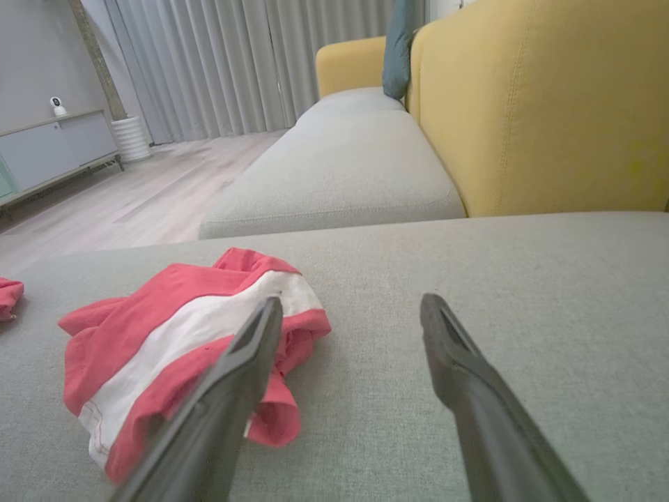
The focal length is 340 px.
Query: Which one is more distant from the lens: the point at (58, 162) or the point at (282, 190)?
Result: the point at (58, 162)
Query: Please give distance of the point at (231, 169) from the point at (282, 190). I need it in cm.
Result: ~194 centimeters
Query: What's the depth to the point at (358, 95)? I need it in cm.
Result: ~228 centimeters
